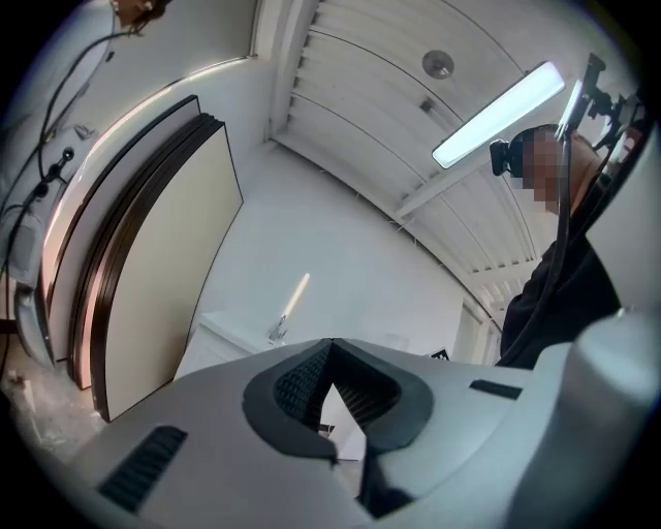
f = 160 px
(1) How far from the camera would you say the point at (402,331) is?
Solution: Around 74.3 in
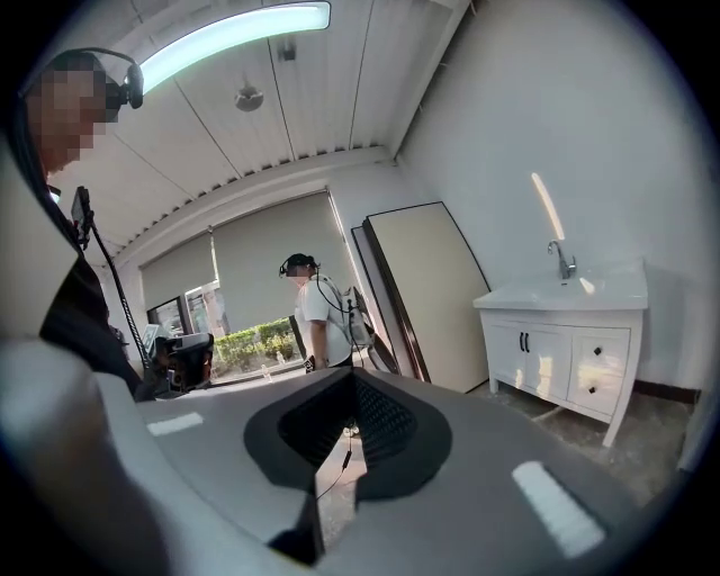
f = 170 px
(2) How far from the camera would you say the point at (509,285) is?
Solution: Around 46.2 in
